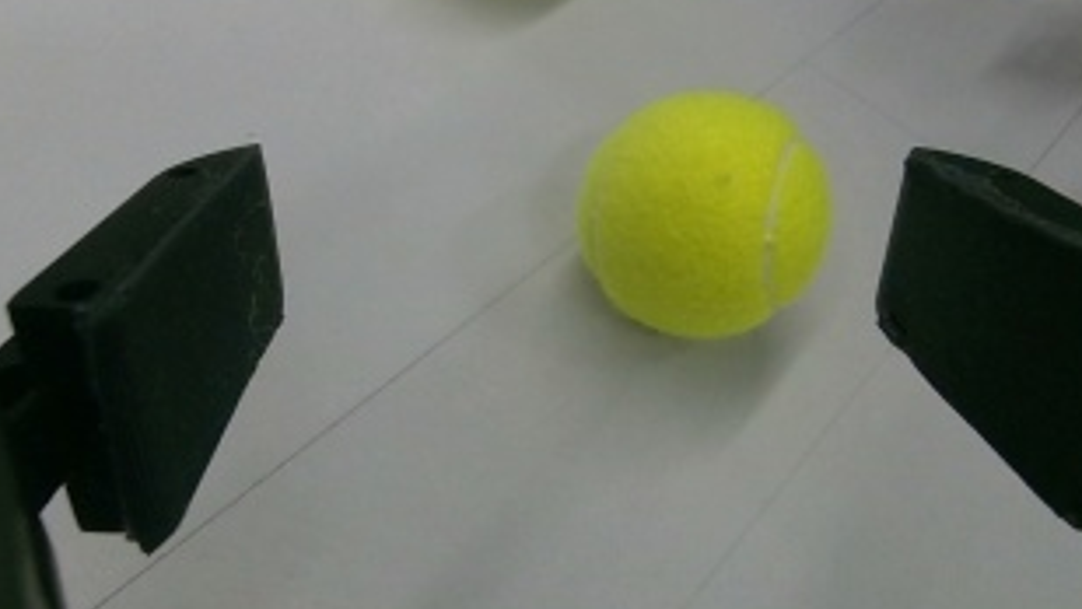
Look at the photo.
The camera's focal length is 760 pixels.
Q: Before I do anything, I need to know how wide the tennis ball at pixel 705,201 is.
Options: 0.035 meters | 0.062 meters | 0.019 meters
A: 0.062 meters
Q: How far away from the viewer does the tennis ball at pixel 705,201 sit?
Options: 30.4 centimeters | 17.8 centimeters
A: 17.8 centimeters
